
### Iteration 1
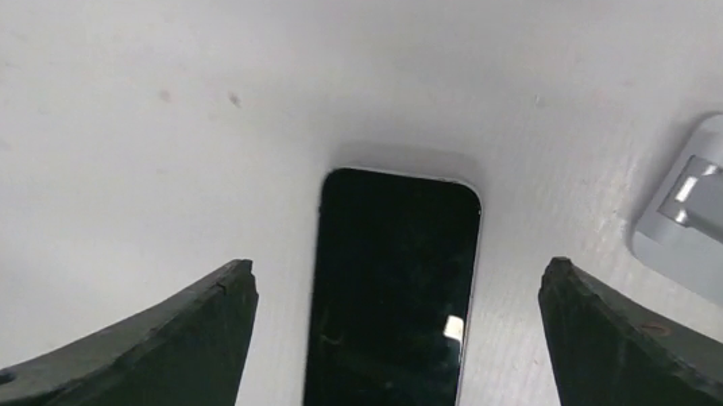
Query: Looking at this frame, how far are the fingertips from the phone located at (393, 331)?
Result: approx. 11.0 cm

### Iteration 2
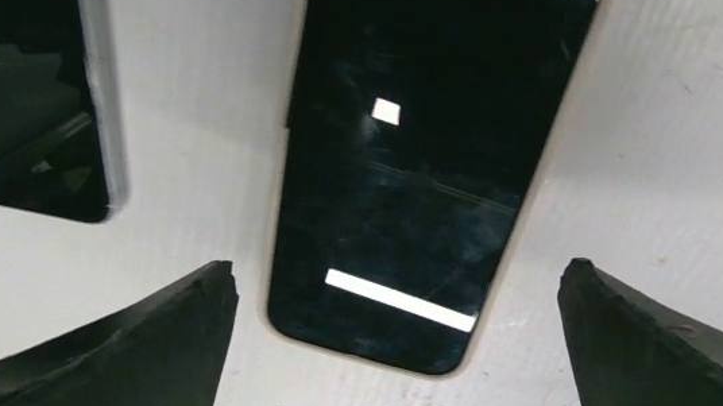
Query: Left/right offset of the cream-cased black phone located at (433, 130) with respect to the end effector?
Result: 0.9 cm right
